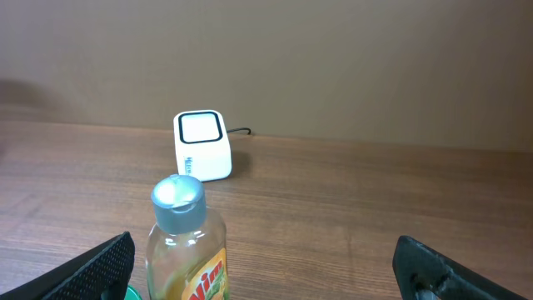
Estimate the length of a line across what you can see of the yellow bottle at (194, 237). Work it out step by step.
True span: about 4.9 cm
Endpoints: (149, 237), (225, 237)
Span in the image = 225 - 149 = 76 px
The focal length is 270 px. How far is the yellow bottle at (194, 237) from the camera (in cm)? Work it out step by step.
Depth = focal length * true span / span in the image = 270 * 4.9 / 76 = 17.4 cm
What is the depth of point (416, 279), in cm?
8.1
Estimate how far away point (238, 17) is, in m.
0.53
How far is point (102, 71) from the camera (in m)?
0.62
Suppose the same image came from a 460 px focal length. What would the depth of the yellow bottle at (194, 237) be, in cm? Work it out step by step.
Depth = focal length * true span / span in the image = 460 * 4.9 / 76 = 29.7 cm
